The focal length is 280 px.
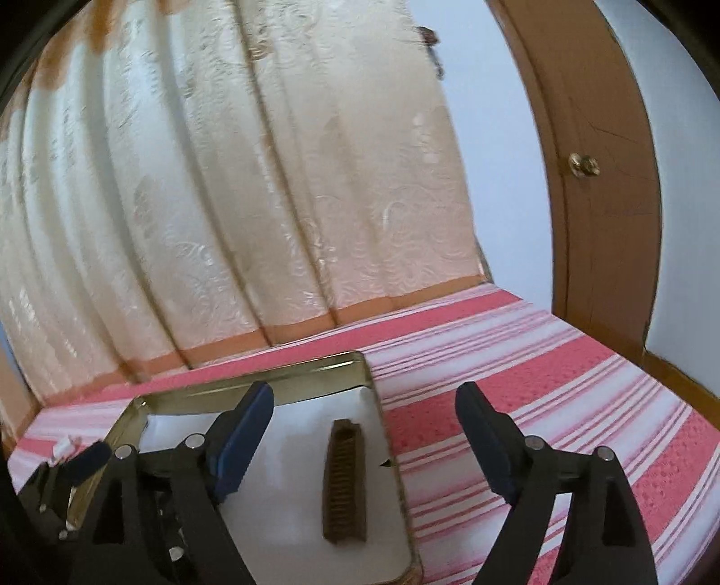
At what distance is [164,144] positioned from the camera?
0.25m

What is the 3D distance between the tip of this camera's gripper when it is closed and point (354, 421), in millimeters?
112

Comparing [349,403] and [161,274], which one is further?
[161,274]

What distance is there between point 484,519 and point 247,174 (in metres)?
0.41

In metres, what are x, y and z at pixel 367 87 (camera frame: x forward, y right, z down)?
(0.269, 0.006, -0.285)

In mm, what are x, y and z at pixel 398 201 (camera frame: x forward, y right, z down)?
(351, 47, -146)

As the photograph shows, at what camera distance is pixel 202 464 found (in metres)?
0.06

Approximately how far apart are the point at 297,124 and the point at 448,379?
1.086ft

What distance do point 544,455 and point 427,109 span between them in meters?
0.39

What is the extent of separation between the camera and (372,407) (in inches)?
9.17

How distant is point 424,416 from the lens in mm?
223

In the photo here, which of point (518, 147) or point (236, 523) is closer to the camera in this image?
point (236, 523)

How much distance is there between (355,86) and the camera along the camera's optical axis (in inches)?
10.48

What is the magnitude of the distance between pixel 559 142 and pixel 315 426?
2.331ft

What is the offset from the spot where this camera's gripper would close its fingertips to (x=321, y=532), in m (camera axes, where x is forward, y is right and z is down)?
(0.003, -0.028, 0.105)

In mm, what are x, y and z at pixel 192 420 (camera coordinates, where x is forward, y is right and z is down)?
(250, -192, 124)

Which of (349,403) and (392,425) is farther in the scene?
(349,403)

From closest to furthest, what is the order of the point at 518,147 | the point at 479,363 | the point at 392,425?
the point at 392,425 → the point at 479,363 → the point at 518,147

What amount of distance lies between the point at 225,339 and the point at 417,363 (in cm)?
28.5

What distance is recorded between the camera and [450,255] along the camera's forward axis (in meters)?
0.41

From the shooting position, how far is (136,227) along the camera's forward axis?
0.29m

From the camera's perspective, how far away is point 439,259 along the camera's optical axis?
1.330 ft

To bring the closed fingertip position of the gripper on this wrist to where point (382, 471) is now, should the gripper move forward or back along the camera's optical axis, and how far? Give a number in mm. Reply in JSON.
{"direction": "forward", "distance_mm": 41}

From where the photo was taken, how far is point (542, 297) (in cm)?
55.4

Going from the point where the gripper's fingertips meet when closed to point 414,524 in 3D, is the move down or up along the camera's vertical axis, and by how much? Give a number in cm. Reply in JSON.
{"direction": "down", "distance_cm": 9.8}

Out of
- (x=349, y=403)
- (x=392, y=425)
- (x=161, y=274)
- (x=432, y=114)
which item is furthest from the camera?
(x=161, y=274)

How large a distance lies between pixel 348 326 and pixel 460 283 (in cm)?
19.3
